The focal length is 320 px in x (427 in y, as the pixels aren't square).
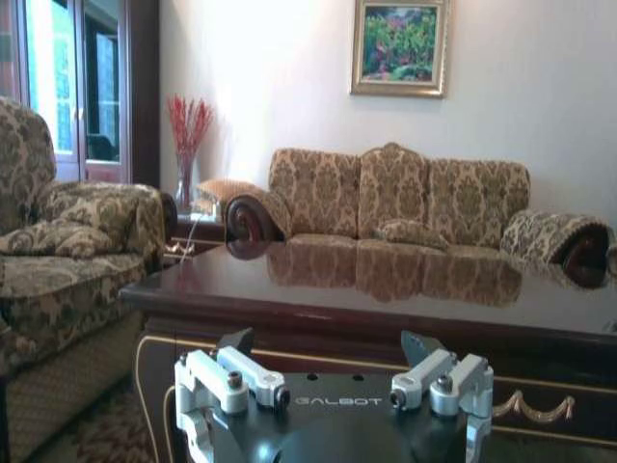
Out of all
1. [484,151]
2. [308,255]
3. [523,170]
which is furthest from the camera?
[484,151]

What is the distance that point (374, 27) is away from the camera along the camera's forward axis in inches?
106.02

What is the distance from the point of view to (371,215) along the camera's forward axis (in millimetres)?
2463

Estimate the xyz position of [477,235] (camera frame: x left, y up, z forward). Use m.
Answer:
(-1.247, -0.005, 2.364)

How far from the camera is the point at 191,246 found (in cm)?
212.7

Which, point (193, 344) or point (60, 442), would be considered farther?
point (60, 442)

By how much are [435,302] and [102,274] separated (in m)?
1.16

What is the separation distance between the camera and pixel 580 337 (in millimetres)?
687

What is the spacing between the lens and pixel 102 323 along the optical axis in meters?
1.16

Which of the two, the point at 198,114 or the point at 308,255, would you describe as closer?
the point at 308,255

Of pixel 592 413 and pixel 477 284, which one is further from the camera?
pixel 477 284

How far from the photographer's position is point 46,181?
1.59 m

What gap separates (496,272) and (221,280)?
3.294 ft

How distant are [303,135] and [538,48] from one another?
2049mm

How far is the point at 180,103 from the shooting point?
269.4 centimetres

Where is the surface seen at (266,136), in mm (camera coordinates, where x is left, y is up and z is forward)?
(434, 681, 2873)

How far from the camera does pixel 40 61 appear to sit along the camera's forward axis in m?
2.66

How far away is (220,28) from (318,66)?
37.29 inches

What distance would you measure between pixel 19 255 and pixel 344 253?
1290 millimetres

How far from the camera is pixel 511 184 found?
93.40 inches

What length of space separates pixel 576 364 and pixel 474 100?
2391 millimetres

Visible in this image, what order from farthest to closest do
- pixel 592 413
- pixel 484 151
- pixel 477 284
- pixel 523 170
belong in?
pixel 484 151 > pixel 523 170 > pixel 477 284 > pixel 592 413

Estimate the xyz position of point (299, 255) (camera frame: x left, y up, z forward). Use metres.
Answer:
(0.059, -0.062, 1.284)
